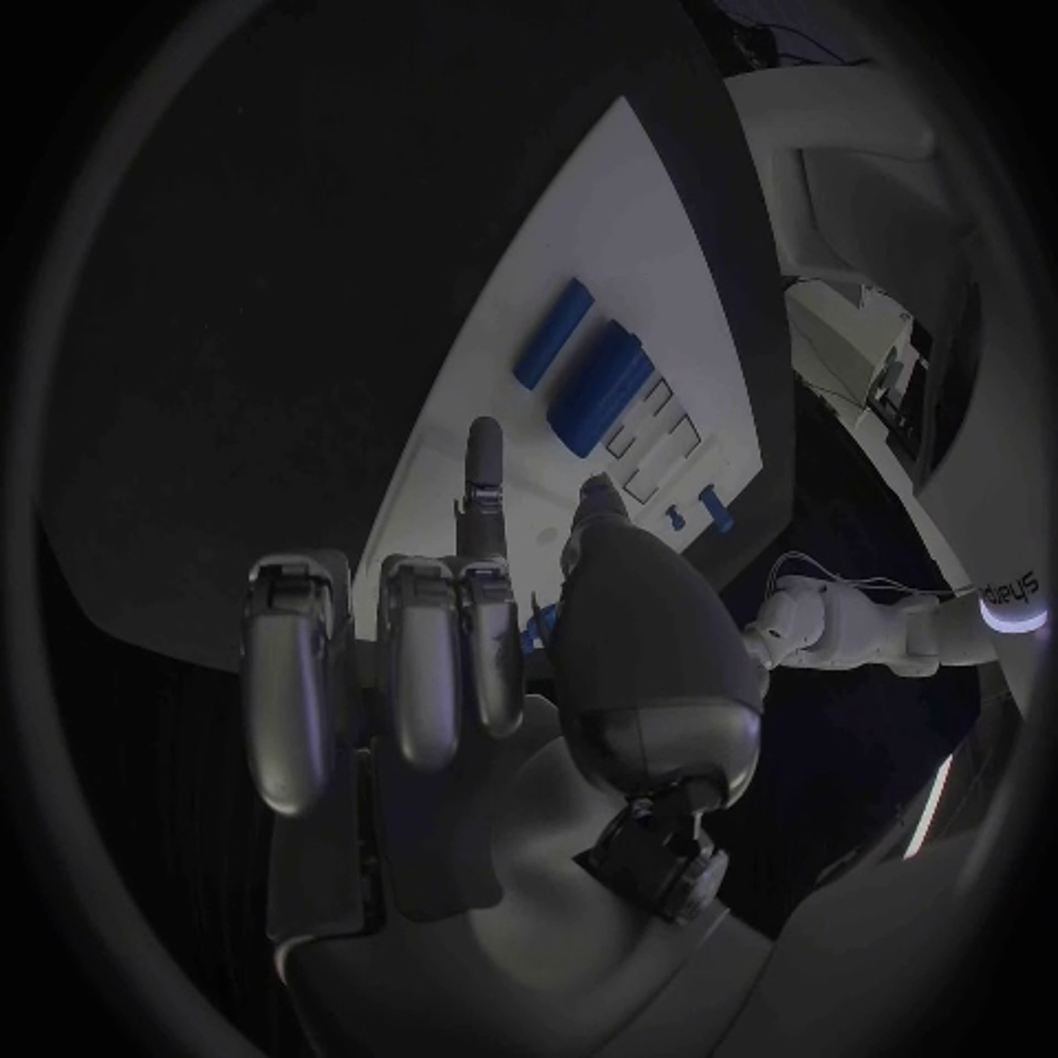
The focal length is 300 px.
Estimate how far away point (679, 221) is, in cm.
11.6
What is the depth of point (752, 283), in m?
0.152
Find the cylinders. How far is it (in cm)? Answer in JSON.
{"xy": [589, 371], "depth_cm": 14.7}
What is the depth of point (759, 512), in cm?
42.7
